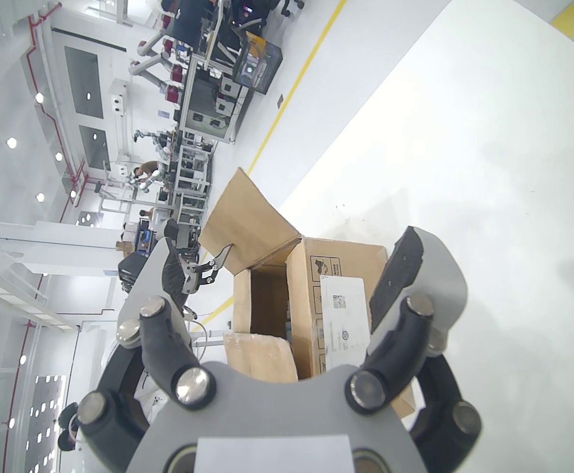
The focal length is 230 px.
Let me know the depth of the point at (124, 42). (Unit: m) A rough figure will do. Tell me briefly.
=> I'd estimate 4.2 meters.
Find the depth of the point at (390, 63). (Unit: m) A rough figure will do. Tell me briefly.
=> 1.1 meters.
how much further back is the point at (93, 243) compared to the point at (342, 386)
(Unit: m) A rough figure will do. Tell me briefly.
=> by 4.8 meters
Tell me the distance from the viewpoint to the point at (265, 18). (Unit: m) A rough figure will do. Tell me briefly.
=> Its depth is about 3.0 meters.
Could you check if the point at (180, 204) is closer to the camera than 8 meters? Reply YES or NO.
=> YES
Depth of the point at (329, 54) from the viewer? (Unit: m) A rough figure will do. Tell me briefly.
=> About 1.7 meters.
